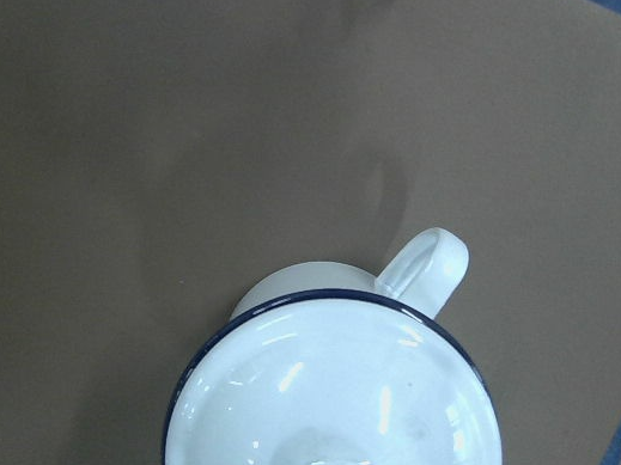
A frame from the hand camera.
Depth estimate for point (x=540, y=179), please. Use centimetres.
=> 26.8 centimetres
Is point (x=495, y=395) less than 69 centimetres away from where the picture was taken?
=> Yes
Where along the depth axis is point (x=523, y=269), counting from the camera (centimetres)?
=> 27.3 centimetres
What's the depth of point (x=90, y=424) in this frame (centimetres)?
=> 27.9 centimetres
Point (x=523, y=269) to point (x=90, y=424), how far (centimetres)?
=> 22.8 centimetres
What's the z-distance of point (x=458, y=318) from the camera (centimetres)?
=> 27.5 centimetres
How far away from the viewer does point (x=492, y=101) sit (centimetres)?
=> 26.4 centimetres
